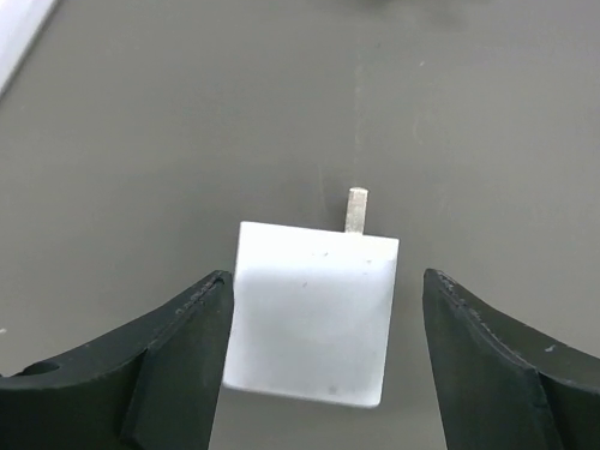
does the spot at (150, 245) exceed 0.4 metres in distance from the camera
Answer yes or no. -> no
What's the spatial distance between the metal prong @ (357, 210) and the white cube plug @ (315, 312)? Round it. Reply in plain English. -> The actual distance between the metal prong @ (357, 210) and the white cube plug @ (315, 312) is close to 0.04 metres.
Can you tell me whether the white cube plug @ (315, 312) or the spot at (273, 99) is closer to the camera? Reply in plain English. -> From the camera's viewpoint, the closer of the white cube plug @ (315, 312) and the spot at (273, 99) is the white cube plug @ (315, 312).
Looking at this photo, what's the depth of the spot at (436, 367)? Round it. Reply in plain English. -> Along the camera's viewing axis, the spot at (436, 367) is 0.13 metres out.
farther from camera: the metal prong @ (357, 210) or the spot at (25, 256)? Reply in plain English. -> In this photo, of the metal prong @ (357, 210) and the spot at (25, 256), the more distant one is the spot at (25, 256).
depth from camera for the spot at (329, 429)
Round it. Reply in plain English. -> The scene depth at the spot at (329, 429) is 0.18 metres.
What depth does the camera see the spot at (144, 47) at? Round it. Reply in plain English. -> The spot at (144, 47) appears at a camera distance of 0.19 metres.
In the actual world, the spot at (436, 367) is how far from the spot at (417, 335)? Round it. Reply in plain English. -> The distance from the spot at (436, 367) to the spot at (417, 335) is 0.05 metres.
